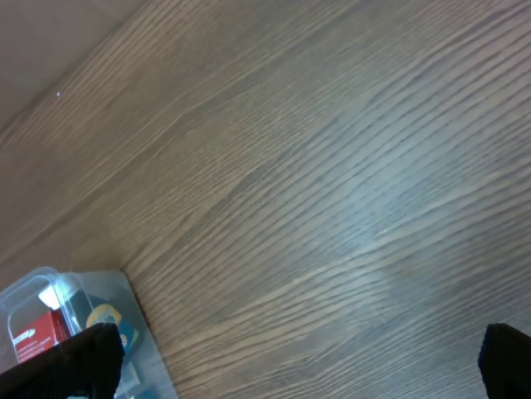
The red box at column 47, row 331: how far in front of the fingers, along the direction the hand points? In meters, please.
0.226 m
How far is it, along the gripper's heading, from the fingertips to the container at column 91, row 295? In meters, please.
0.244 m
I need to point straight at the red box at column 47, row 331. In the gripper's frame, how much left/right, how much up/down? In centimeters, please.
left 26.0 cm, down 20.9 cm
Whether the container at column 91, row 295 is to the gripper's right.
no
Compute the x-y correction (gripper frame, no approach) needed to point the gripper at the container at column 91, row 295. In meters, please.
left 0.215 m, down 0.176 m
